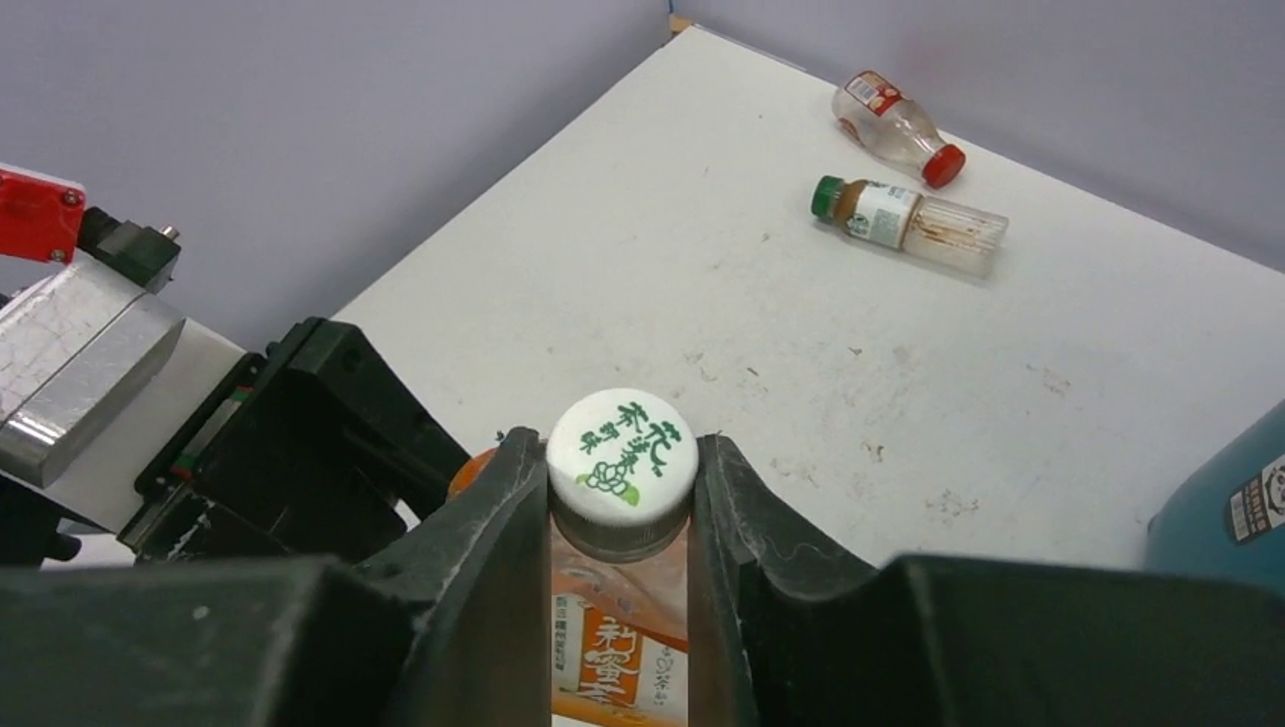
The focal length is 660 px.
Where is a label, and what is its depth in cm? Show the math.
Pixel: (885, 203)
Edges: (870, 241), (892, 186)
Apparent size = √((892 − 870)² + (241 − 186)²) = 59 px
Physical size ≈ 5.2 cm
Depth = focal length × physical size ÷ apparent size = 660 × 5.2 ÷ 59 = 58.2 cm
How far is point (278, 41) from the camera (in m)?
0.561
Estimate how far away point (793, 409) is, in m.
0.563
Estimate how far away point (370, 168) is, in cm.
69.0
